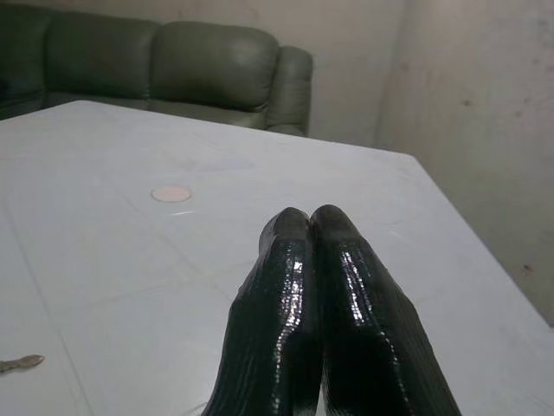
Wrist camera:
Prompt: Who's closer to the camera, pixel (481, 136) or pixel (35, 279)?
Response: Pixel (35, 279).

Prompt: Depth reading at pixel (476, 87)? Answer in centimetres.
Response: About 82.9 centimeters.

Prompt: What's the straight distance from pixel (481, 136) over to pixel (476, 87)? Answer in centimetres.
Response: About 13.6 centimeters.

Prompt: Between pixel (97, 356) and pixel (97, 309), how far is it? Answer in centimetres.
Response: About 4.3 centimeters.

Prompt: Estimate the camera's range to pixel (344, 291). Answer in centimetres.
Response: About 6.5 centimeters.

Prompt: Estimate depth: pixel (97, 356). Answer in centimetres.
Response: About 20.7 centimeters.

